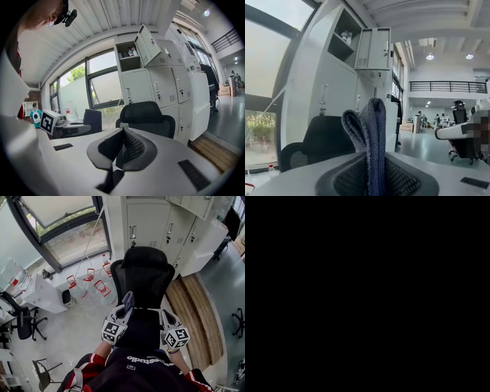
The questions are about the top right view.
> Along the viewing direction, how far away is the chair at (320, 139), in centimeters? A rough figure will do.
roughly 35 cm
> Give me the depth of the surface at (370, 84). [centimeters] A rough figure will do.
roughly 87 cm
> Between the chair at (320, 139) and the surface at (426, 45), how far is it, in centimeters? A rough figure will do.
roughly 692 cm
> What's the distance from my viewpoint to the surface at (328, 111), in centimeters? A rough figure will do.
roughly 49 cm
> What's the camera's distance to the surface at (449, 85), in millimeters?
roughly 5375 mm
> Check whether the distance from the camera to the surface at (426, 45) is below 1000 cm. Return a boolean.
true
